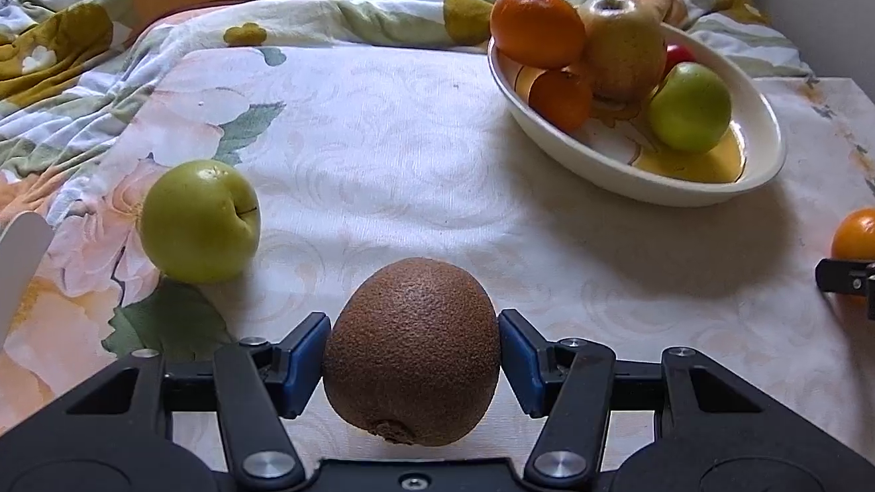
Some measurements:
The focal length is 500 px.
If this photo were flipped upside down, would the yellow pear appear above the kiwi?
no
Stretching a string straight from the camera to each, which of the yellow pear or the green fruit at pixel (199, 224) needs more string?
the yellow pear
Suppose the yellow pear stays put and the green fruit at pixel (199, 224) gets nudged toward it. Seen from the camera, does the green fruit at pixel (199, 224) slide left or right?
right
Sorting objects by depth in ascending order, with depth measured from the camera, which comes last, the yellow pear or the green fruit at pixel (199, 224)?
the yellow pear
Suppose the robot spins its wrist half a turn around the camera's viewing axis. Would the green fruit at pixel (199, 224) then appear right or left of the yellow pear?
right
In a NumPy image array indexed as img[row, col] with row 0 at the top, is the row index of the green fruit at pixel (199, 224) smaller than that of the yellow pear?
no
